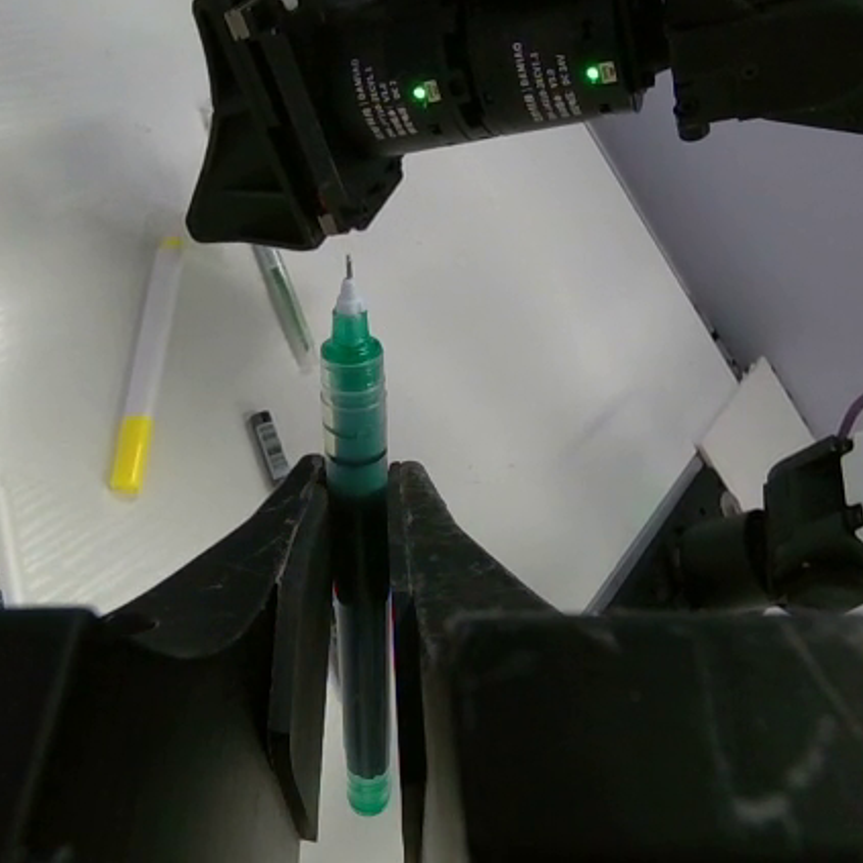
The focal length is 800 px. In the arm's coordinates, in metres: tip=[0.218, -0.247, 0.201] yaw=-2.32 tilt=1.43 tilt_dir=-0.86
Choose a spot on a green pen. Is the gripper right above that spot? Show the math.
Green pen: at (353, 384)
Going straight down, the gripper lands at: (49, 642)
Error right in the image ≈ -0.022 m (as if seen from straight overhead; perspective puts the point's pixel right of the landing spot)
Error up in the image ≈ -0.001 m
Image right, in the arm's axes = (cos(yaw), sin(yaw)) = (cos(-2.32), sin(-2.32)) = (-0.681, -0.732)
Image up, in the arm's axes = (-sin(yaw), cos(yaw)) = (0.732, -0.681)
Move = error right × image right + error up × image up = -0.022 × (-0.681, -0.732) + (-0.001) × (0.732, -0.681) = (0.014, 0.017) m
Target = tip + move = (0.218, -0.247) + (0.014, 0.017) = (0.232, -0.230) m
Distance to move = √(0.014² + 0.017²) = 0.022 m
Lined up (within 0.02 m)? 0.022 ≥ 0.02, so no
